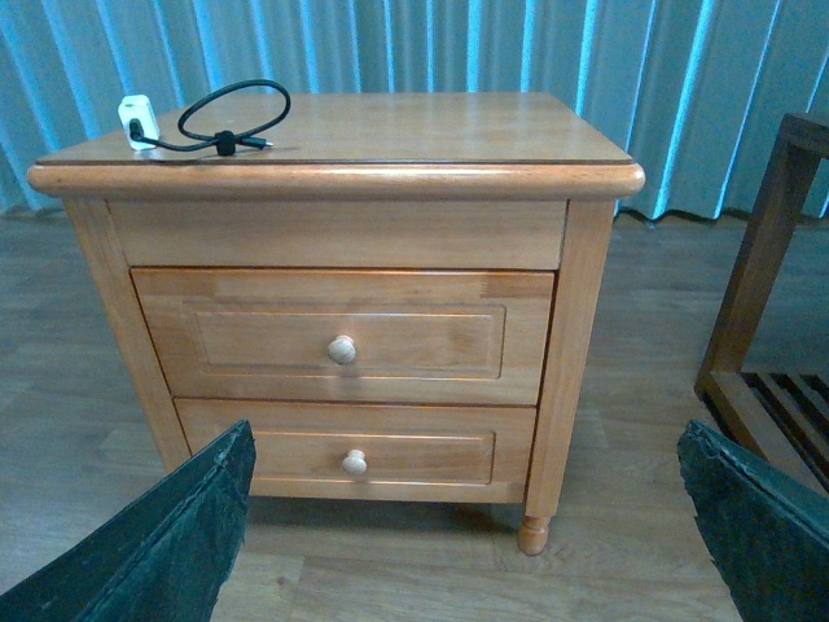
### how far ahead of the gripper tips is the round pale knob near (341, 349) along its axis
12.1 in.

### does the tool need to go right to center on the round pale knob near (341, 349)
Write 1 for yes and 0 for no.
0

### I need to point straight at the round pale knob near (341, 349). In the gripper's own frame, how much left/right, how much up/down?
3.0 in to the left and 7.2 in down.

